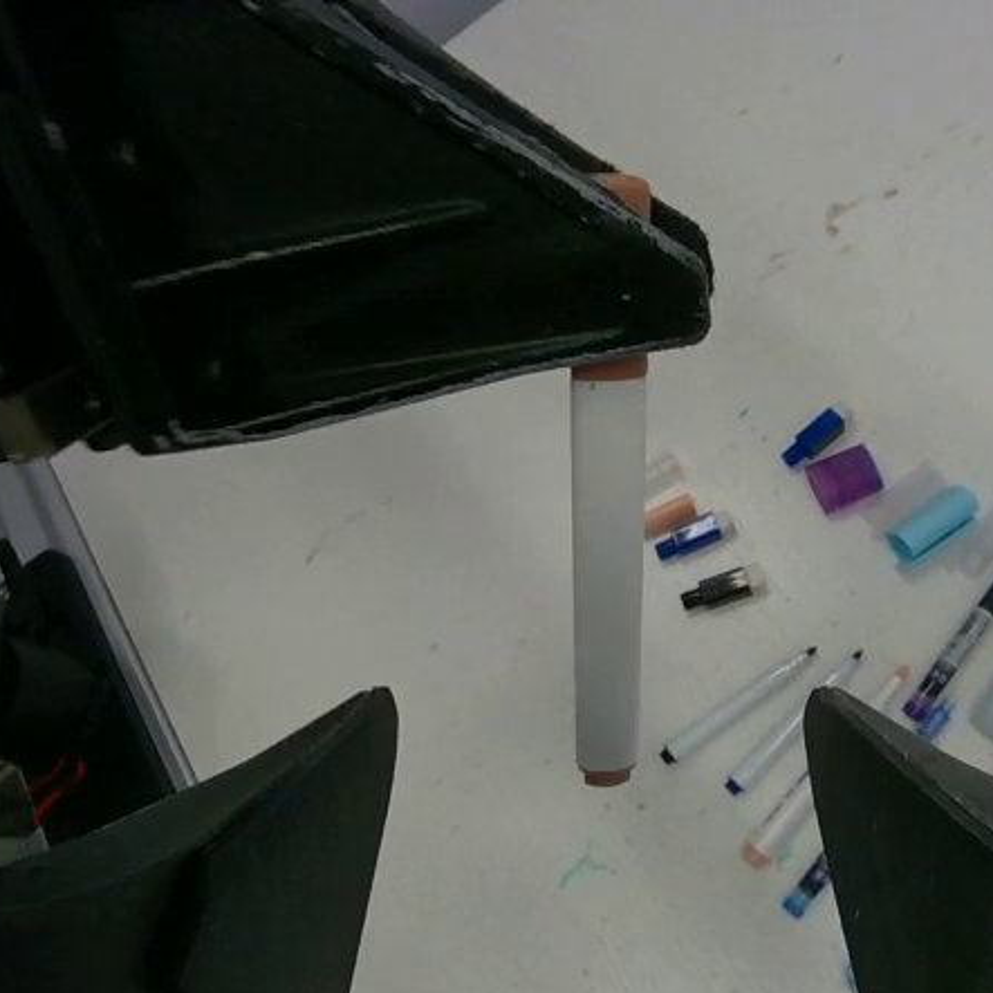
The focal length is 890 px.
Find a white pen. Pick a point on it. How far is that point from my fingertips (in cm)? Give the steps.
Where the fingertips would meet: at (598, 658), depth: about 14.9 cm
White pen: at (606, 561), depth: about 15.2 cm
Forward = object depth - fingertip depth = 15.2 - 14.9 = 0.3 cm
Right of the fingertips: about 0.1 cm
Down from the fingertips: about -1.6 cm
Distance = sqrt(forward^2 + right^2 + down^2) = sqrt(0.3^2 + 0.1^2 + (-1.6)^2) = 1.6 cm
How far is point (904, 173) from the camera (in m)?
0.480
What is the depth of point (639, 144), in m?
0.529
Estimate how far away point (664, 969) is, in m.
0.384
